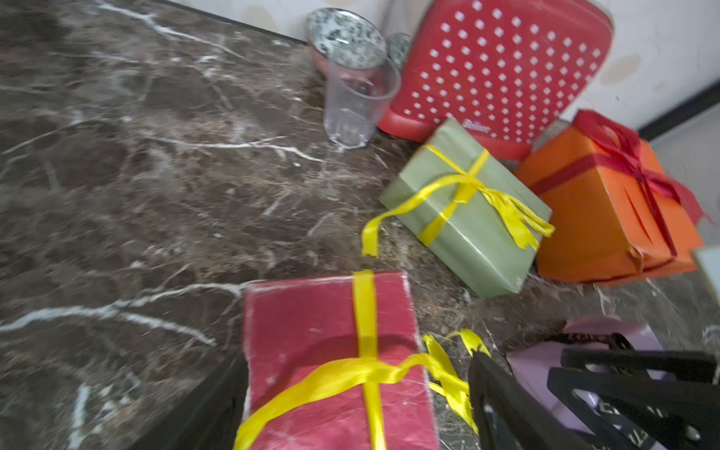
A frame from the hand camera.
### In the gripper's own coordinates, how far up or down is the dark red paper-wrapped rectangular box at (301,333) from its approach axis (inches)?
Down by 2.2 in.

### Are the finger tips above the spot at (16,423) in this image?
Yes.

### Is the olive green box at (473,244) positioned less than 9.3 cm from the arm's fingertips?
No.

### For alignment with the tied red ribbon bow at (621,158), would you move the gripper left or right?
Right.

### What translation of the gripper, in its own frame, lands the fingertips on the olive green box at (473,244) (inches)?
Right by 4.9 in, down by 1.9 in, forward by 6.5 in.

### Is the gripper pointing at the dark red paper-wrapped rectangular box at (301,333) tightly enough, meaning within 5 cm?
No.

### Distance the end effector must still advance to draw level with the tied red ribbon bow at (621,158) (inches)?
~9.9 in.

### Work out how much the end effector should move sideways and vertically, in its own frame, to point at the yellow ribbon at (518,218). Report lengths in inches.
Right by 7.2 in, down by 1.3 in.

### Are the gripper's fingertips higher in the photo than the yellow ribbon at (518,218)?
No.

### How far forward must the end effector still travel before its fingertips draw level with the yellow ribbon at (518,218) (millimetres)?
~193 mm.

